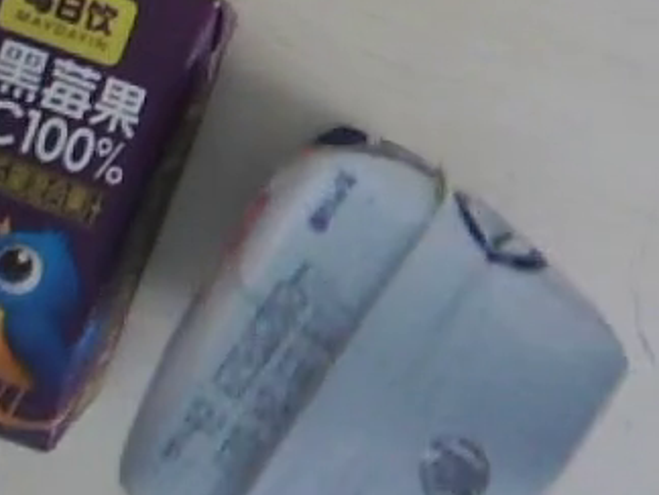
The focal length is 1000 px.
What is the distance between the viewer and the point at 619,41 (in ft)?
0.692

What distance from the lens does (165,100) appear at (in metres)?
0.184

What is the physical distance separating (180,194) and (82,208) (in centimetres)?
3.5

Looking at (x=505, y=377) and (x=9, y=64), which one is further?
(x=9, y=64)

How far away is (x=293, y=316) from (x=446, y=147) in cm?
10.7

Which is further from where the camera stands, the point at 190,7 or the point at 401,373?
the point at 190,7

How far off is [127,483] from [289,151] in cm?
10.8

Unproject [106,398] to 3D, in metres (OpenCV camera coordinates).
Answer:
(-0.047, 0.032, 0.226)

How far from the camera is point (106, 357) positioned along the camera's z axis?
0.212 metres

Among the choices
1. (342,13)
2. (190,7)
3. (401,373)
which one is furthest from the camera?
(342,13)

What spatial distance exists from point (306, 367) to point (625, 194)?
123 mm

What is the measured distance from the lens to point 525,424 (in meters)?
0.116

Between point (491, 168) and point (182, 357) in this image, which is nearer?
point (182, 357)

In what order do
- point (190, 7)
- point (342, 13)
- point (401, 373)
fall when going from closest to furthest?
point (401, 373)
point (190, 7)
point (342, 13)

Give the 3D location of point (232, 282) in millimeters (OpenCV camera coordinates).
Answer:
(-11, 4, 119)

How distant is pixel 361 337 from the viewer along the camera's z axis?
11.5 centimetres

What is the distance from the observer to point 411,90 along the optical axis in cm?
21.3

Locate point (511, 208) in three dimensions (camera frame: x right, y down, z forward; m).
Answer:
(0.040, -0.008, 0.217)

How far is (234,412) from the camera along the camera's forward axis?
0.117m

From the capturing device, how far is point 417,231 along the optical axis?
0.115 m

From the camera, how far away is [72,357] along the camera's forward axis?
188 mm

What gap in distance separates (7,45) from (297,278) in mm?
95

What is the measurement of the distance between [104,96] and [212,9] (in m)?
0.025
